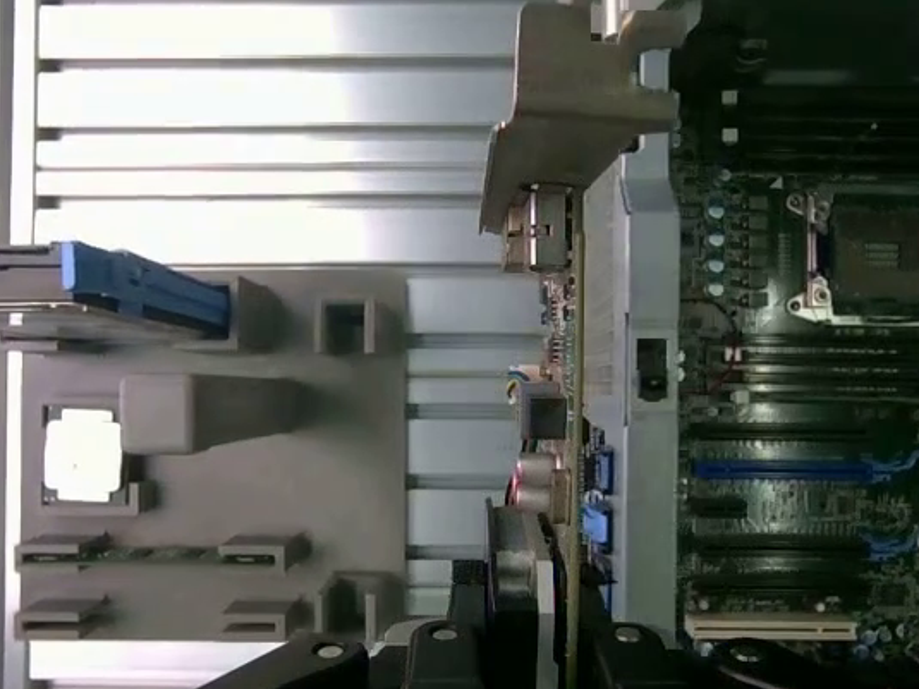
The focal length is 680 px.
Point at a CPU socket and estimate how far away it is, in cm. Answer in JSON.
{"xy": [890, 248], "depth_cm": 35.9}
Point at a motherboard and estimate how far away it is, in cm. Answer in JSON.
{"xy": [863, 402], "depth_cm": 35.8}
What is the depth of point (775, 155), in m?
0.361
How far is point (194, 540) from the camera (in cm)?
37.5
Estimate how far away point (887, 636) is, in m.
0.355
